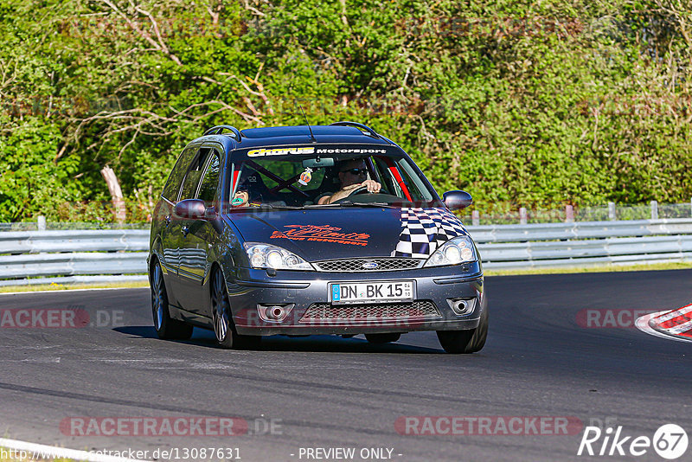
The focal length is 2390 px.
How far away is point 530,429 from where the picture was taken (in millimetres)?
11391

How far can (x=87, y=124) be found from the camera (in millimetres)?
64875

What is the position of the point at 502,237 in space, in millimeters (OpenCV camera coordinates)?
(3390, 141, 51875)

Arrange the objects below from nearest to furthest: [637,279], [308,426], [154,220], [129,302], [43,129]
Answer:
[308,426]
[154,220]
[129,302]
[637,279]
[43,129]

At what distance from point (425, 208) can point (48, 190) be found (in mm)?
42332

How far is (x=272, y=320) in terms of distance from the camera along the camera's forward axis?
17156 millimetres

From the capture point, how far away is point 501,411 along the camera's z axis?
40.7 feet

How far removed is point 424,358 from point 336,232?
1.13 metres

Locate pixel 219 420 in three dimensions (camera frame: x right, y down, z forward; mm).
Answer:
(-638, 952, 12031)

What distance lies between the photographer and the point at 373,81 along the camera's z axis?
62.5m

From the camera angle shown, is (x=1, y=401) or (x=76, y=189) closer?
(x=1, y=401)

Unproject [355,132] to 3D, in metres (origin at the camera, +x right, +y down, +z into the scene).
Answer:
(0.09, -0.89, 21.70)

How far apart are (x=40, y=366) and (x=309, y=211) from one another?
112 inches

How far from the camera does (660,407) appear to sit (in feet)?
41.7

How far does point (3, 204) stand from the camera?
198ft

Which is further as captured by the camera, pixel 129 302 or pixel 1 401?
pixel 129 302

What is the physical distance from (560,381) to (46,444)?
15.4 ft

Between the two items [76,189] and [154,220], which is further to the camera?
[76,189]

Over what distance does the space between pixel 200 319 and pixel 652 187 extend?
2302 inches

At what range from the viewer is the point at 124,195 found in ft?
239

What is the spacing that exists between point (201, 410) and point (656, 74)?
218 feet

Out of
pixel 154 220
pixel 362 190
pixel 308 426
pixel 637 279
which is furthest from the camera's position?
pixel 637 279

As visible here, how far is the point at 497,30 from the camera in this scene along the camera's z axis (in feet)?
216
